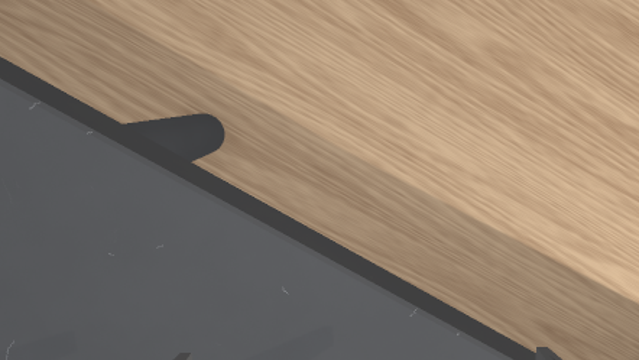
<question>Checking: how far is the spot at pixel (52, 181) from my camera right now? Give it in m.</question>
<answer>Roughly 0.194 m.</answer>
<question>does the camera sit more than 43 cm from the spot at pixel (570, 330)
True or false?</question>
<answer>True.</answer>
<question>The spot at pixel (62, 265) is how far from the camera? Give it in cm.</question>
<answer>Roughly 20.3 cm.</answer>
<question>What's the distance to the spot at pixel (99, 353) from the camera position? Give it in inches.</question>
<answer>Roughly 8.3 in.</answer>
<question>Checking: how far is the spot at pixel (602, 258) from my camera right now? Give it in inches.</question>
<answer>Roughly 35.8 in.</answer>
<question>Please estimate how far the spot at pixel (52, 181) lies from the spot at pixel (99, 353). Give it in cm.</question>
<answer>Roughly 8.6 cm.</answer>
